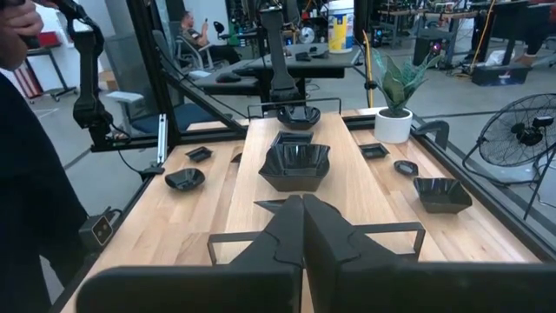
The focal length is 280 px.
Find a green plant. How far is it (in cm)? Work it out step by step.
Pixel: (398, 82)
Edges: (399, 116), (405, 59)
Size in pixels = √((405 - 399)² + (116 - 59)²) = 57 px
Physical size ≈ 15.0 cm
Depth = focal length · physical size / size in pixels = 280 · 15.0 / 57 = 73.7 cm
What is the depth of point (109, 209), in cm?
57.2
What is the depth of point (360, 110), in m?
0.993
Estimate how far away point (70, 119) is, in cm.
384.2
